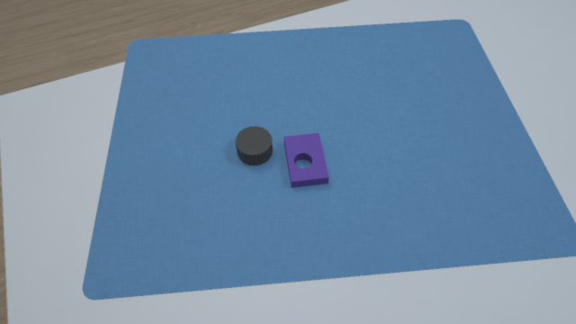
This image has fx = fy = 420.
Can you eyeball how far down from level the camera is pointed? 55 degrees
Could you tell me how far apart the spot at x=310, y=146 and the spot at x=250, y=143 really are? 7.8 cm
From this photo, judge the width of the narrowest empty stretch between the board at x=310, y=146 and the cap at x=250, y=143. 1.6 cm
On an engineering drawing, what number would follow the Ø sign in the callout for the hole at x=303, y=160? 2.4 cm
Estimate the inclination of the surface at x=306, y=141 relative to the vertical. 90 degrees
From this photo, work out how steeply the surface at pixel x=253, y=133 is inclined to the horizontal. 0 degrees
